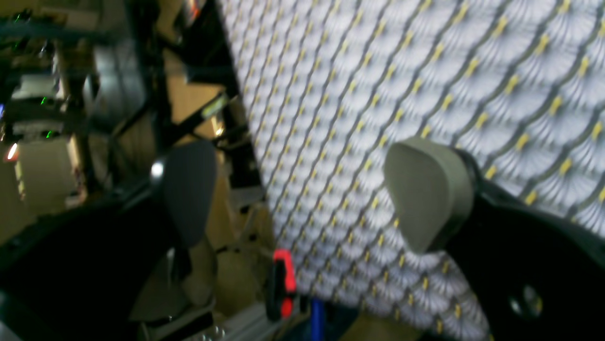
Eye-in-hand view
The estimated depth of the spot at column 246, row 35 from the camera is 0.353 meters.
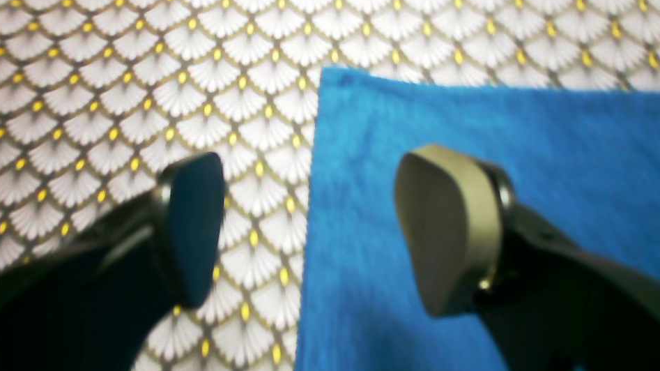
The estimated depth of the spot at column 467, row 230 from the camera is 0.076 meters.
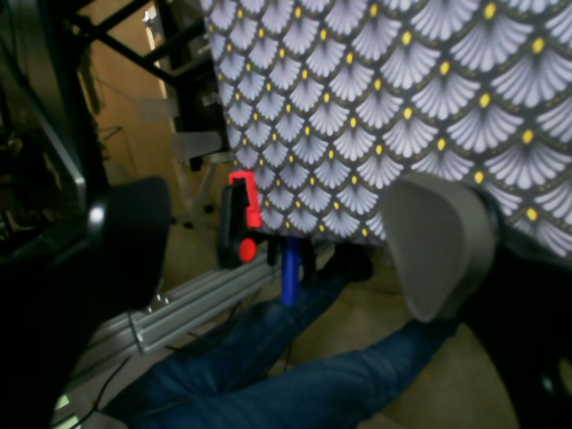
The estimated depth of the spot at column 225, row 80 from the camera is 0.293 meters.
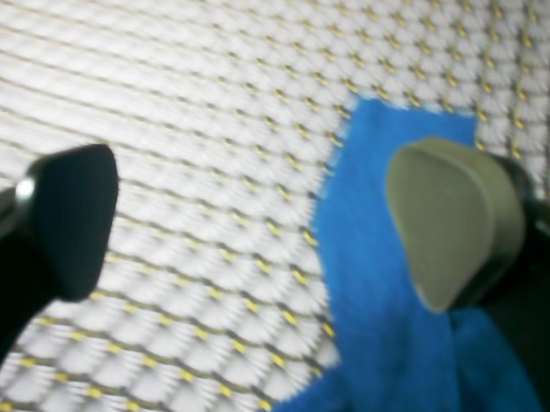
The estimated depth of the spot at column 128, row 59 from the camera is 0.319 meters.
